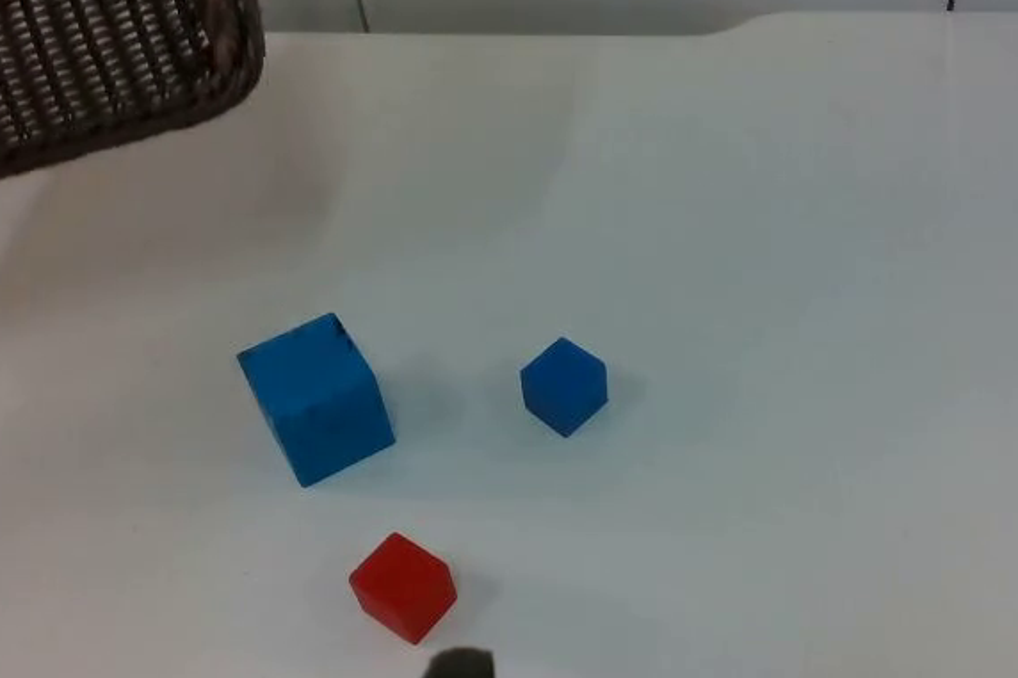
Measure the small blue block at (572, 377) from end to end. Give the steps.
Real span ≈ 3.9 cm
Endpoints: (536, 414), (594, 356)
Apparent span = √((594 − 536)² + (414 − 356)²) = 82 px
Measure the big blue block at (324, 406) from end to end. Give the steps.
Real span ≈ 6.8 cm
Endpoints: (287, 331), (353, 463)
Apparent span = √((353 − 287)² + (463 − 331)²) = 148 px
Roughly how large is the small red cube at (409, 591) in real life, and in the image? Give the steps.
Real span ≈ 3.8 cm
Endpoints: (370, 555), (438, 618)
Apparent span = √((438 − 370)² + (618 − 555)²) = 93 px
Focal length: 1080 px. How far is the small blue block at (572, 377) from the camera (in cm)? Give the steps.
Depth = focal length × real span / apparent span = 1080 × 3.9 / 82 = 51.4 cm
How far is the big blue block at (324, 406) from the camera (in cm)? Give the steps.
Depth = focal length × real span / apparent span = 1080 × 6.8 / 148 = 49.6 cm
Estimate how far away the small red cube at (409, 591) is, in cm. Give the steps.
Depth = focal length × real span / apparent span = 1080 × 3.8 / 93 = 44.1 cm
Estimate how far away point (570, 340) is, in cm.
55.0
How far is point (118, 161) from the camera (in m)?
0.690
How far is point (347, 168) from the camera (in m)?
0.663
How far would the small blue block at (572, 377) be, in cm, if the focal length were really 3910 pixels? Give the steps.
Depth = focal length × real span / apparent span = 3910 × 3.9 / 82 = 186.0 cm
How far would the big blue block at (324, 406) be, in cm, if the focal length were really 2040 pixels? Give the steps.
Depth = focal length × real span / apparent span = 2040 × 6.8 / 148 = 93.7 cm
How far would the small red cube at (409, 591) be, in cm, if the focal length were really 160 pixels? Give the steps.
Depth = focal length × real span / apparent span = 160 × 3.8 / 93 = 6.5 cm
